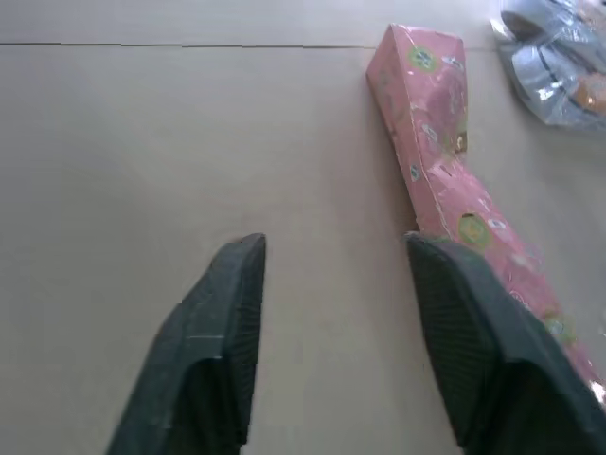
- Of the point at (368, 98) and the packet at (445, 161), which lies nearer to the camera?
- the packet at (445, 161)
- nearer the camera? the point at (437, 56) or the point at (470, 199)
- the point at (470, 199)
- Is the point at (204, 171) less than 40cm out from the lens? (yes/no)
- yes
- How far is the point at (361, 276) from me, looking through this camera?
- approximately 21.6cm
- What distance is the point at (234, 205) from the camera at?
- approximately 19.9cm
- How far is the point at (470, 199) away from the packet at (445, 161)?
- approximately 3.4cm
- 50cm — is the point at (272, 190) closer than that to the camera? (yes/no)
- yes
